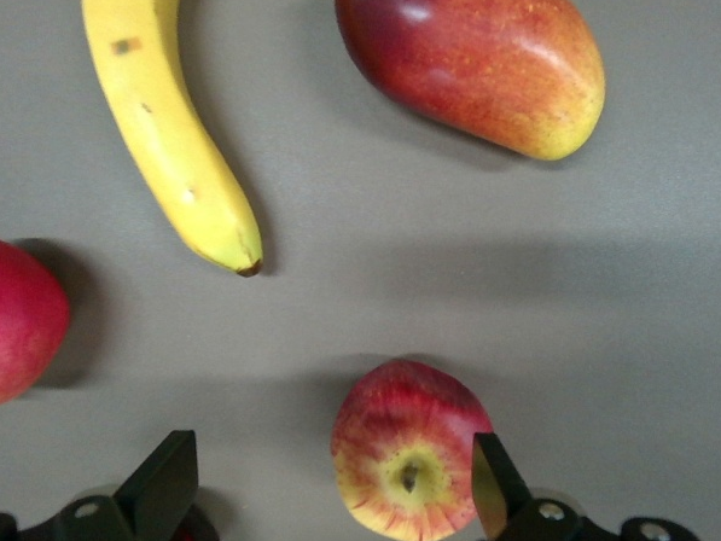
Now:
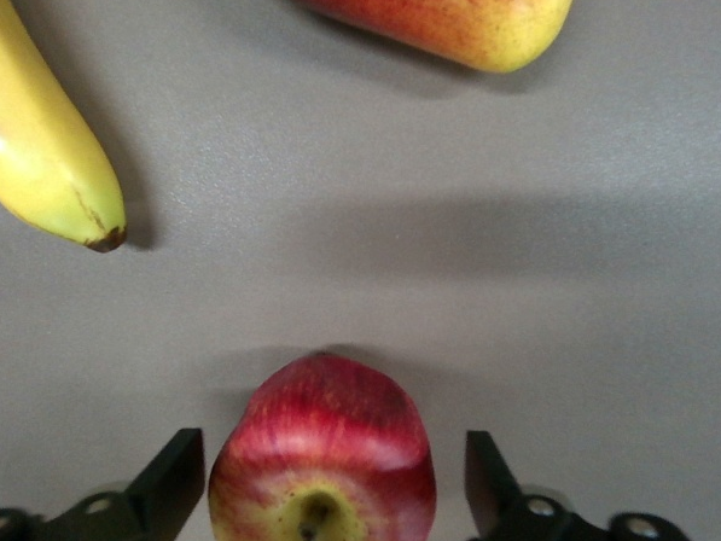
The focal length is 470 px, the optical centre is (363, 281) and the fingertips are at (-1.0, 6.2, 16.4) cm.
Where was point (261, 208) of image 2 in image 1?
[359, 247]
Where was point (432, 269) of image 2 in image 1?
[488, 298]
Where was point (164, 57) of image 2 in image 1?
[294, 134]
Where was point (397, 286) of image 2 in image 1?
[460, 310]
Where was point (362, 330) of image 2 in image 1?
[432, 343]
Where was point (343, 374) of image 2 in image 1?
[424, 374]
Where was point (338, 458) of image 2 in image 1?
[434, 427]
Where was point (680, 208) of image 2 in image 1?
[678, 258]
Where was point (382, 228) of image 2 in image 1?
[450, 265]
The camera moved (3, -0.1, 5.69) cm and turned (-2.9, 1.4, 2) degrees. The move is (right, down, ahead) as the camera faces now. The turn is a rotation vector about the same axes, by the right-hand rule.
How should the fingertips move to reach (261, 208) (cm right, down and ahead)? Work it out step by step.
Same point in image 1: (359, 247)
Lens distortion: small
With the camera's turn undone = (359, 247) rotated by (2.9, -1.4, -2) degrees = (346, 223)
Disparity in x = 346 - 261 = 85 px
Pixels from centre = 346 - 363 = -17 px
Depth = (focal length * move right - pixels from centre * move ahead) / disparity = (470 * 3 - (-17) * 5.69) / 85 = (1410 - (-96.73)) / 85 = 1506.73 / 85 = 17.7 cm
Right of the camera = (x - centre x) * depth / focal length = (261 - 363) * 17.7 / 470 = -3.8 cm
Down from the camera = (y - centre y) * depth / focal length = (208 - 281) * 17.7 / 470 = -2.7 cm
From the fingertips = (right, down, depth) - fingertips = (-3.8, -2.7, 17.7) - (-1.0, 6.2, 16.4) = (-2.8, -8.9, 1.3) cm
Between the fingers? no
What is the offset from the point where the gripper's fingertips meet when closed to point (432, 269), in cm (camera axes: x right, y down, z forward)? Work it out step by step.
Same point in image 1: (488, 298)
Lens distortion: small
With the camera's turn undone = (488, 298) rotated by (2.9, -1.4, -2) degrees = (476, 270)
Disparity in x = 476 - 432 = 44 px
Pixels from centre = 476 - 363 = 113 px
Depth = (focal length * move right - pixels from centre * move ahead) / disparity = (470 * 3 - 113 * 5.69) / 44 = (1410 - 642.97) / 44 = 767.03 / 44 = 17.4 cm
Right of the camera = (x - centre x) * depth / focal length = (432 - 363) * 17.4 / 470 = 2.6 cm
Down from the camera = (y - centre y) * depth / focal length = (269 - 281) * 17.4 / 470 = -0.4 cm
From the fingertips = (right, down, depth) - fingertips = (2.6, -0.4, 17.4) - (-1.0, 6.2, 16.4) = (3.6, -6.6, 1.0) cm
Between the fingers? no
